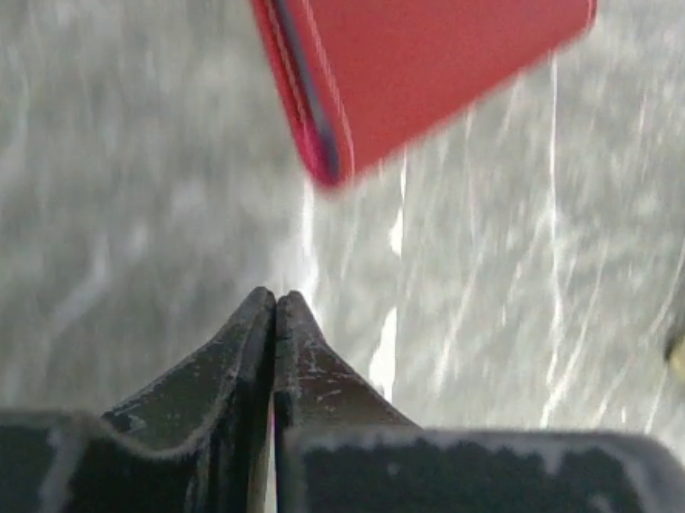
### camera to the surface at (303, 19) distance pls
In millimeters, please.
132mm

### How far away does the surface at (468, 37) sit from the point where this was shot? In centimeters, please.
16cm

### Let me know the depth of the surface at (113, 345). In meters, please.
0.14m

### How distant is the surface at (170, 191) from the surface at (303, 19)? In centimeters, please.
4cm

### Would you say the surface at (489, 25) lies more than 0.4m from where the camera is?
No

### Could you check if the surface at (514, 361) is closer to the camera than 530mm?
Yes

